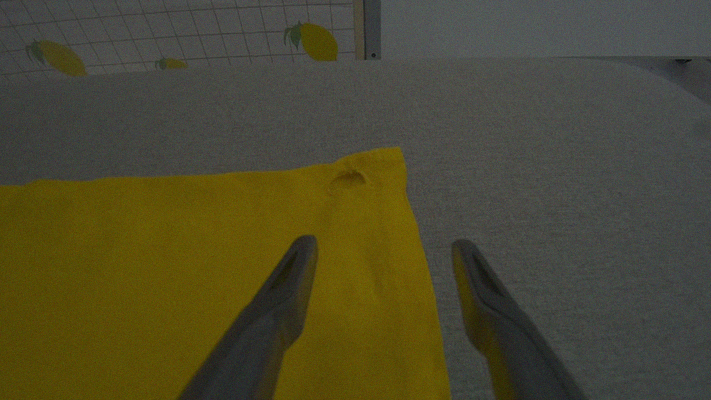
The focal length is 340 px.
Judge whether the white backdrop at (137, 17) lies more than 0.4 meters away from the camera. Yes.
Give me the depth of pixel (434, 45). Approx. 0.94 meters.
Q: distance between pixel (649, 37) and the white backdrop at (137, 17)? Approx. 1.32 meters.
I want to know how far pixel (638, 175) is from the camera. Approx. 0.20 meters.
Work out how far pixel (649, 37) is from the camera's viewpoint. Approx. 0.93 meters.
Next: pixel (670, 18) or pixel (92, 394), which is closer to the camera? Pixel (92, 394).
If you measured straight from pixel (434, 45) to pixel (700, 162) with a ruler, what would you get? Approx. 0.83 meters.
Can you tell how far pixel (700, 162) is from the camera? Approx. 0.21 meters.
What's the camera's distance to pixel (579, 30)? Approx. 0.92 meters.
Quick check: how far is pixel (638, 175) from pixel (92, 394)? Approx. 0.29 meters.
